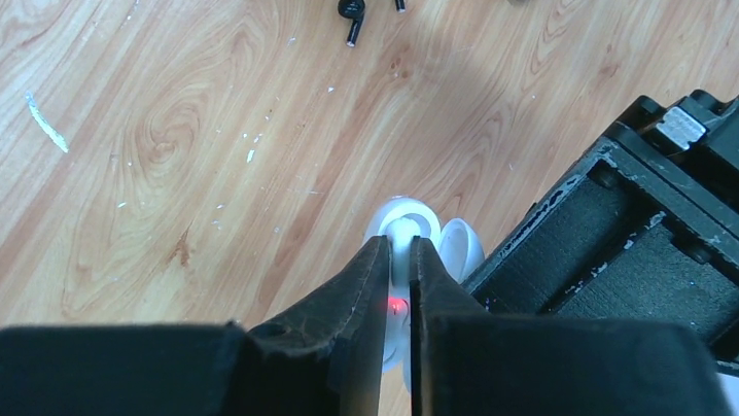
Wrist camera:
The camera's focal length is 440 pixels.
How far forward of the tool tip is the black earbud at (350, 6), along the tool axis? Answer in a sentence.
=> The remaining forward travel before the fingers are even with the black earbud at (350, 6) is 20.2 centimetres.
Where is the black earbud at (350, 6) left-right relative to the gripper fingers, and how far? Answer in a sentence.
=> Seen from the wrist camera, the black earbud at (350, 6) is offset from the fingertips by 3.5 centimetres left.
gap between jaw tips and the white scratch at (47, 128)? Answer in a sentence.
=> From the end effector fingertips to the white scratch at (47, 128) it is 21.8 centimetres.
